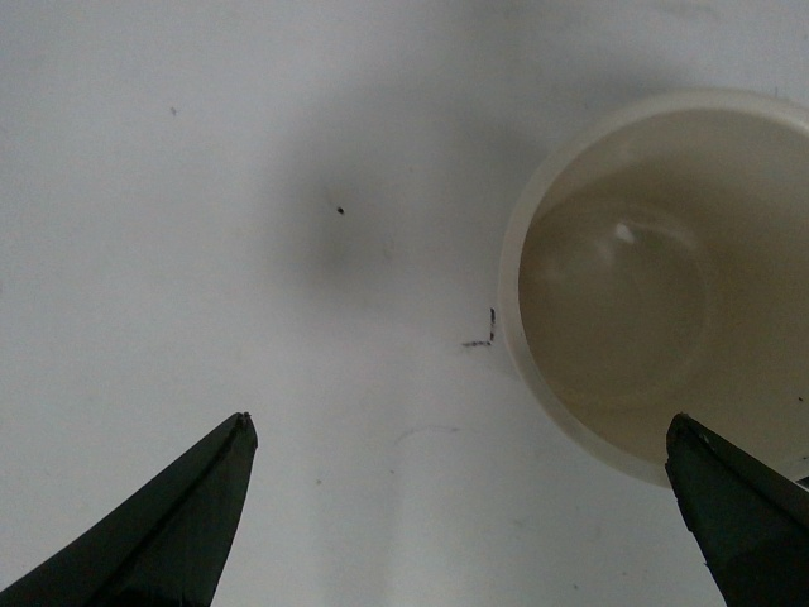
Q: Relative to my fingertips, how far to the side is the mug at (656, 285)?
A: right by 8.6 centimeters
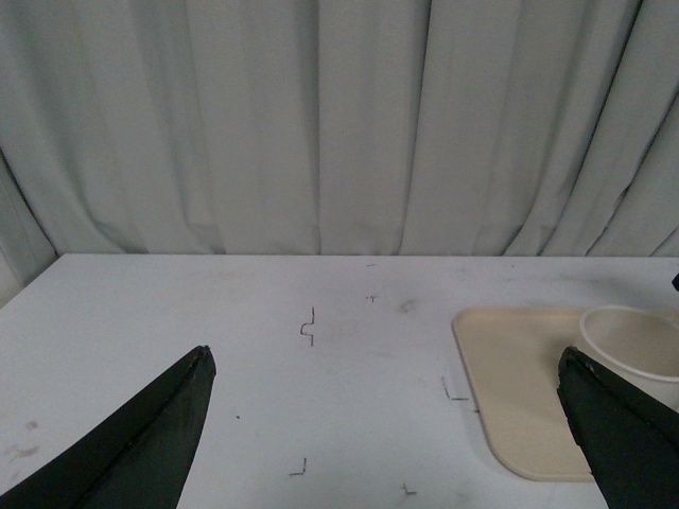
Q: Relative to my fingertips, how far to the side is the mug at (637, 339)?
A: right by 26.3 centimeters
